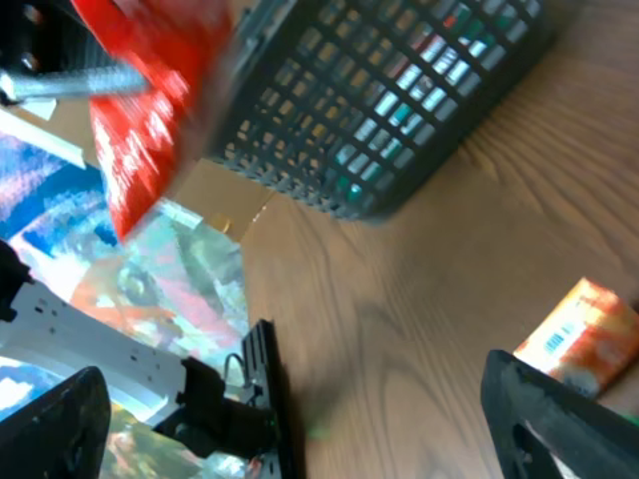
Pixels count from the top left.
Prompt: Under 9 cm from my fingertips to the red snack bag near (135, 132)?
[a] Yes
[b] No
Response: [b]

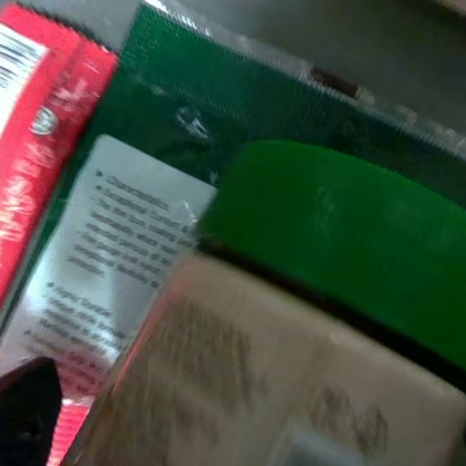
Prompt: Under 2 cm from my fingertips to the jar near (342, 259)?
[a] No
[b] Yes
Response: [a]

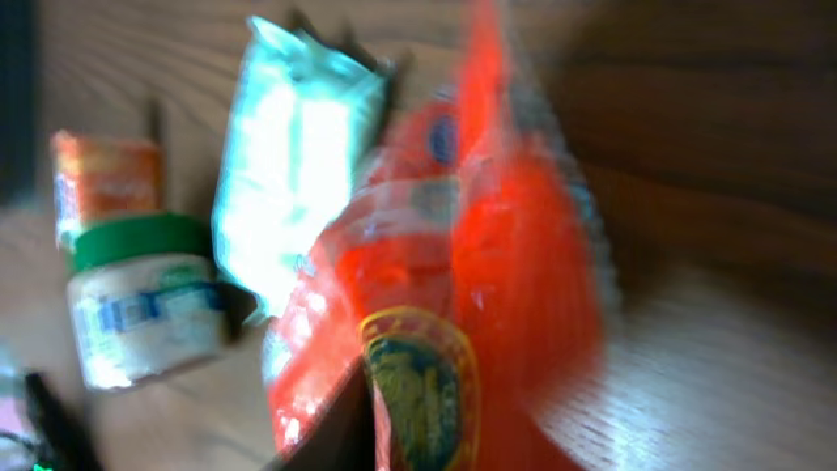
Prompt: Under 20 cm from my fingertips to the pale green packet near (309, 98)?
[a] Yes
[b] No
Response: [a]

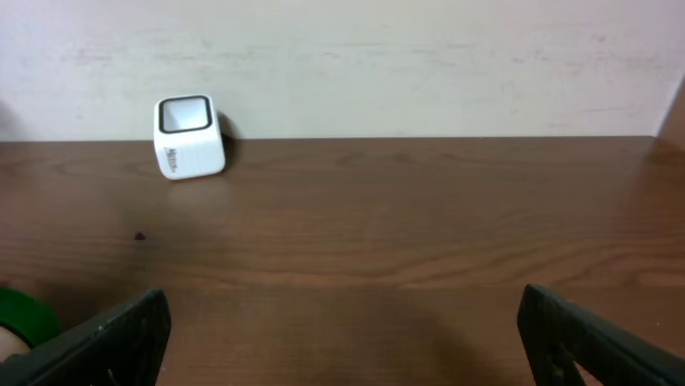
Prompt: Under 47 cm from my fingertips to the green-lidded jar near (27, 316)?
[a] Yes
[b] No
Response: [a]

